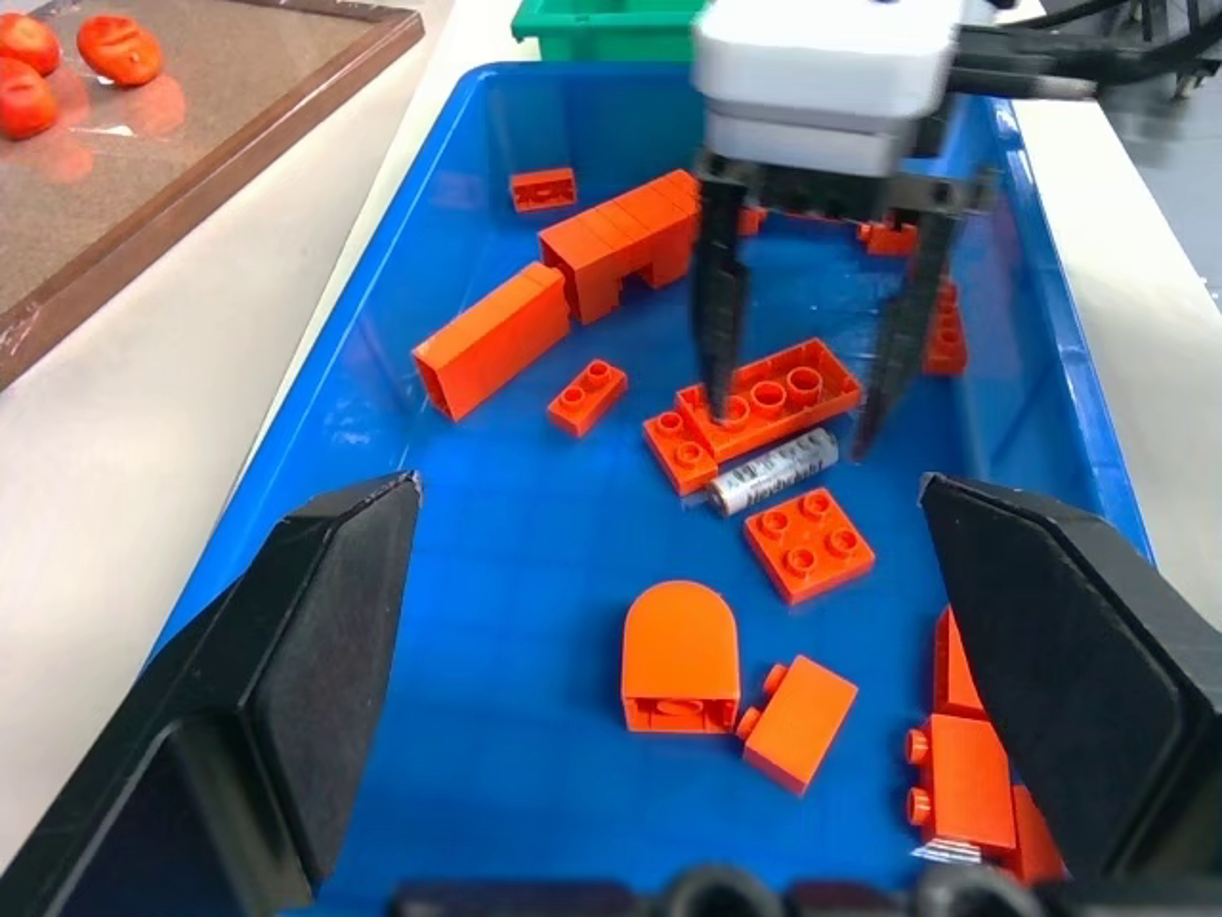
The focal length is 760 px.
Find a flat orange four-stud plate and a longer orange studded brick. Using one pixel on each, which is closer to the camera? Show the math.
Flat orange four-stud plate: pixel (810, 545), depth ≈ 22.3 cm
Longer orange studded brick: pixel (760, 407), depth ≈ 24.8 cm
Depths: 22.3 < 24.8
Answer: flat orange four-stud plate
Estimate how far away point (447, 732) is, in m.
0.21
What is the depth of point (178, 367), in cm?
32.1
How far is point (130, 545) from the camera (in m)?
0.27
